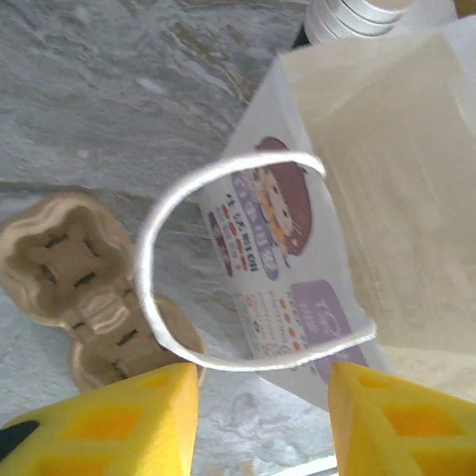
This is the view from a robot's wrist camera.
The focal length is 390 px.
Estimate the distance between the fingertips and the thin white handle strip at column 220, row 169. 7.2 centimetres.
